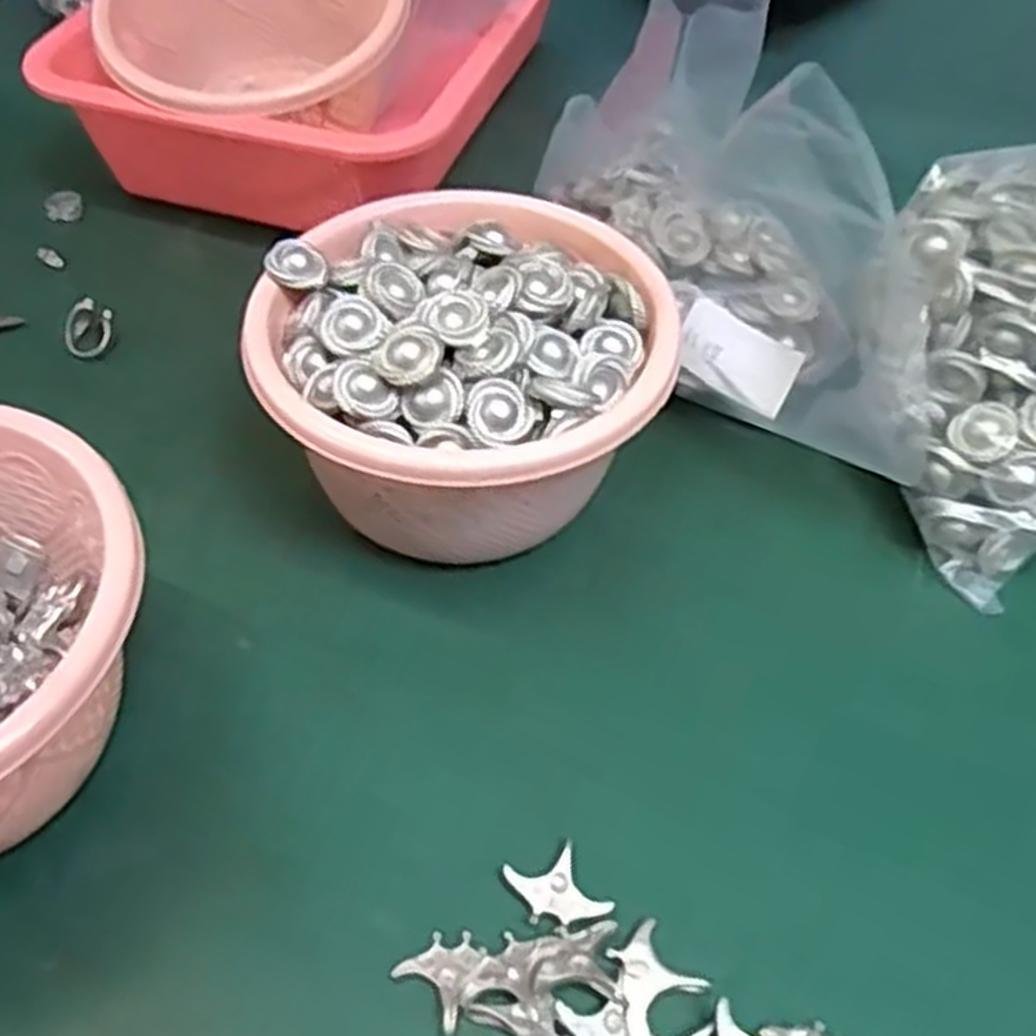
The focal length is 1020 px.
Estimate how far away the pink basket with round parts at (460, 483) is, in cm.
38.4
